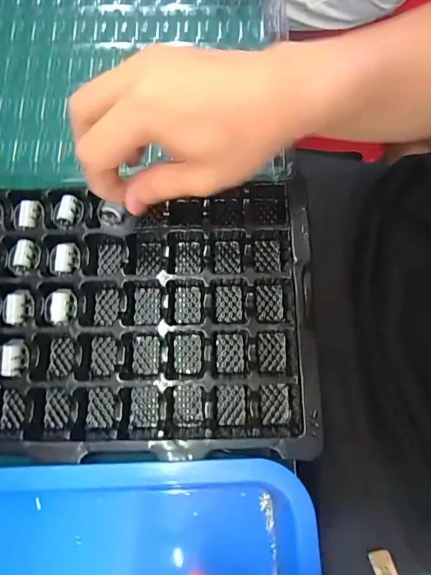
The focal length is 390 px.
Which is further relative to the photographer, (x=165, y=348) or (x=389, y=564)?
(x=389, y=564)

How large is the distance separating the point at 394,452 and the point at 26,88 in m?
0.50

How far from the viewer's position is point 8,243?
1.014 ft

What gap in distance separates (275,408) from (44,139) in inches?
11.80

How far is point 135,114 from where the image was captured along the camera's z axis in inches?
7.17

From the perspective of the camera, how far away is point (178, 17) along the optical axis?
1.151 feet

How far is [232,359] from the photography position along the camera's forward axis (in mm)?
317

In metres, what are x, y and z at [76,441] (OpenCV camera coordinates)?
(-0.096, 0.100, 0.283)

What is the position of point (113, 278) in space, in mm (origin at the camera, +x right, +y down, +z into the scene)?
(-78, -10, 298)

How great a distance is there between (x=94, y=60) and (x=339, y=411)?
435mm

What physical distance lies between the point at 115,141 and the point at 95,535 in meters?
0.32

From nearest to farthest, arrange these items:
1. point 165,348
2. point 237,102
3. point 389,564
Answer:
point 237,102
point 165,348
point 389,564

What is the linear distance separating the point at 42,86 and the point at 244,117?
9.97 inches

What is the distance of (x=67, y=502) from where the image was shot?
1.154ft

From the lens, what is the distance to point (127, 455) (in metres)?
0.28

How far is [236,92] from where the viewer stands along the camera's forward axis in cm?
19.3

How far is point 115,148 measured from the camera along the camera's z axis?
0.20 metres

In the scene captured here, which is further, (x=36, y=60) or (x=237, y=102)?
(x=36, y=60)

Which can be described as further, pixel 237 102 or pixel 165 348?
pixel 165 348

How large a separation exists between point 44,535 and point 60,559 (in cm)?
2.1

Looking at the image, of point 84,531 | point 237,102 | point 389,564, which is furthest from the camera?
point 389,564

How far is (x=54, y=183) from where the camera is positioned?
321 mm

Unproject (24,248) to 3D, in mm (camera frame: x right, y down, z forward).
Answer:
(-151, -34, 305)
